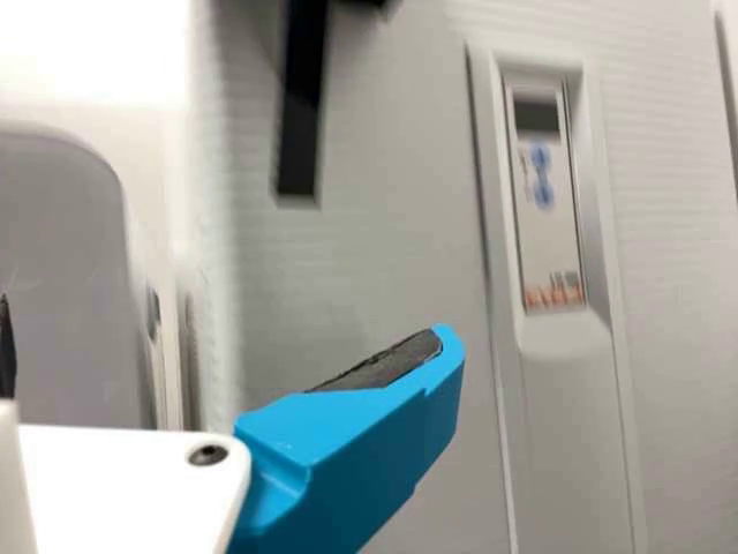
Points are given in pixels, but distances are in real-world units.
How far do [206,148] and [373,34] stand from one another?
44 mm

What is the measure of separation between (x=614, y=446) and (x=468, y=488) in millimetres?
39

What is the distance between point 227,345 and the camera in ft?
0.339

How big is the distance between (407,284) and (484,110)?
4.5 centimetres

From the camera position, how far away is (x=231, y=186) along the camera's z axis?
0.105 metres

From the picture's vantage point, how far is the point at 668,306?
135 mm

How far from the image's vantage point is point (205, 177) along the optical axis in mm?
106

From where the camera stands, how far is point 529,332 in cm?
12.1

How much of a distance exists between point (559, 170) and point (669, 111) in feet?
0.130

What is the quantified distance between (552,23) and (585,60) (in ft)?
0.040

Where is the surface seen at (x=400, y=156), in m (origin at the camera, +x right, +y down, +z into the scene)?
(0.007, -0.026, 0.114)

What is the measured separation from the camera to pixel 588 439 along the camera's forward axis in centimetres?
12.4

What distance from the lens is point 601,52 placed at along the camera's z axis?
0.429 ft

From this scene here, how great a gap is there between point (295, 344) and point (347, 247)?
0.90 inches

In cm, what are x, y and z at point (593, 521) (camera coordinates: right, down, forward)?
(5.3, 5.8, 12.3)

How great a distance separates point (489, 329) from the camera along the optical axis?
4.63 inches

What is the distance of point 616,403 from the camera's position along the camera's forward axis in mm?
127

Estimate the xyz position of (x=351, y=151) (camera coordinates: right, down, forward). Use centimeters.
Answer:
(-0.4, -2.7, 11.1)
